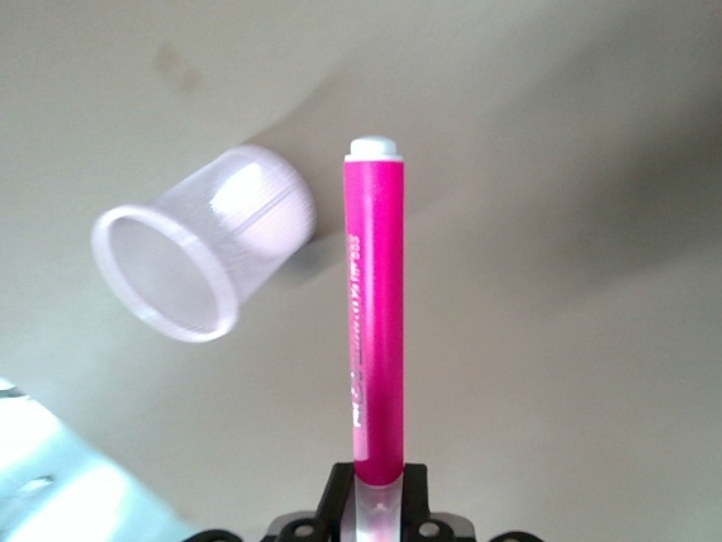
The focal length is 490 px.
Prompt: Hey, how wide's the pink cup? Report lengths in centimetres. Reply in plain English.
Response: Side to side, the width of the pink cup is about 7.4 cm.

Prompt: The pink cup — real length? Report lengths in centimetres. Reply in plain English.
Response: Taking its longest dimension, the pink cup measures about 13.1 cm.

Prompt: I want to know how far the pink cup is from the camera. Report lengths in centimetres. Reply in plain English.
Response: Looking through the camera, the pink cup is about 24.9 cm away.

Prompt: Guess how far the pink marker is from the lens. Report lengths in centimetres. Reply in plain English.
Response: From the viewpoint of this photo, the pink marker is 12.5 cm away.

